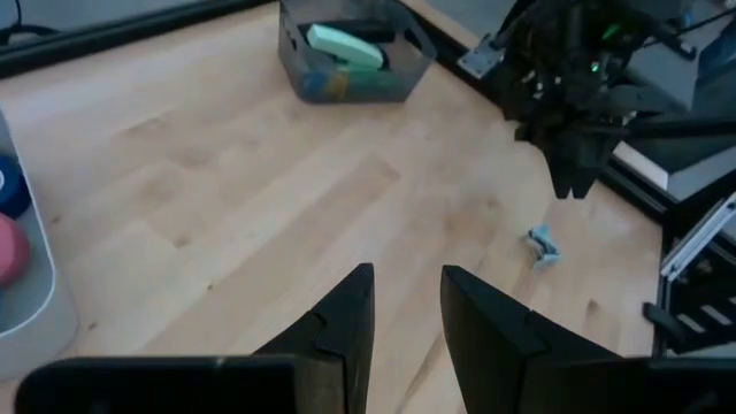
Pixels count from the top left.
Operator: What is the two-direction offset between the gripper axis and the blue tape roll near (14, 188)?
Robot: Go 28.6 cm left and 2.5 cm down.
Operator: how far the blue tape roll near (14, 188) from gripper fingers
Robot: I estimate 33.6 cm.
